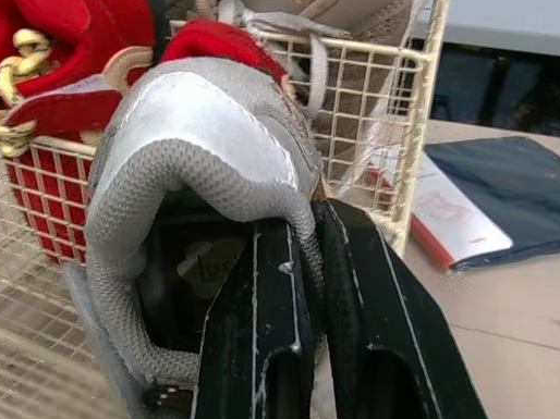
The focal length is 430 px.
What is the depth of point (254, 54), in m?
0.147
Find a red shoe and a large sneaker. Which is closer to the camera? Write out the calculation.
Red shoe: at (75, 16), depth: about 15.8 cm
Large sneaker: at (206, 152), depth: about 6.9 cm
Comparison: 6.9 < 15.8
Closer: large sneaker
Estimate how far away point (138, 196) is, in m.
0.071
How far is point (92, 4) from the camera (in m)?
0.161
